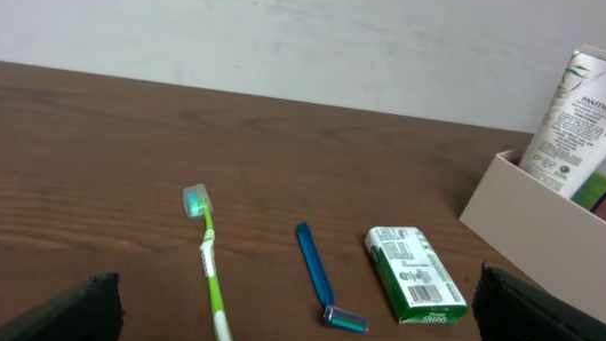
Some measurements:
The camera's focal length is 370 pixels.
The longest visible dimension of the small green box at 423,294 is 0.086 m.
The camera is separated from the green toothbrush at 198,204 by 0.346 m.
